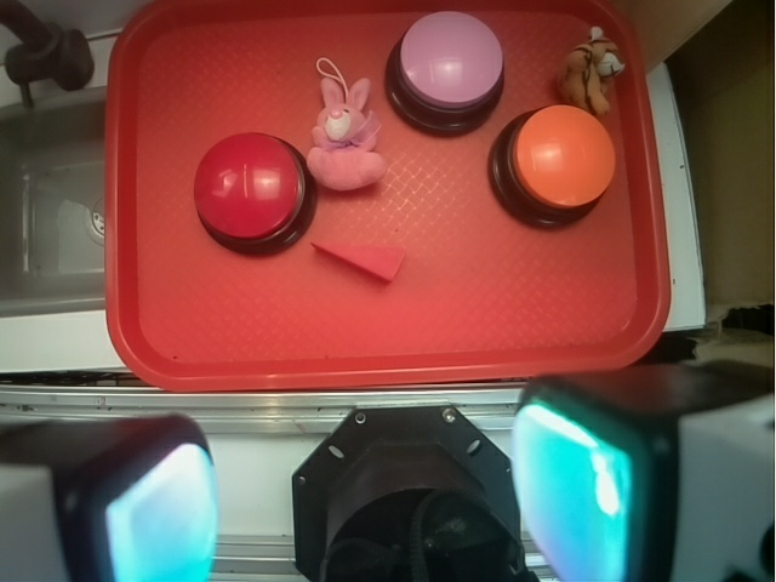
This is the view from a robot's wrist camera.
### Which direction would be a mistaken instruction for sliding from the red button @ <250, 188> over to the pink button @ <451, 61> in this image, left or right?
left

### Suppose the pink button @ <451, 61> stays put and the red button @ <250, 188> is blown toward it. Would the red button @ <250, 188> drift to the right in the photo?
yes

